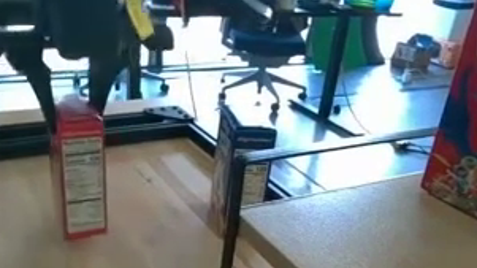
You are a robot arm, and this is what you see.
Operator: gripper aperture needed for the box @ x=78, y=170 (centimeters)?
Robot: 4.6 cm
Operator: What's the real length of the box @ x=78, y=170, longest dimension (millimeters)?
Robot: 138 mm
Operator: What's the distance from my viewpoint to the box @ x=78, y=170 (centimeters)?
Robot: 48.9 cm
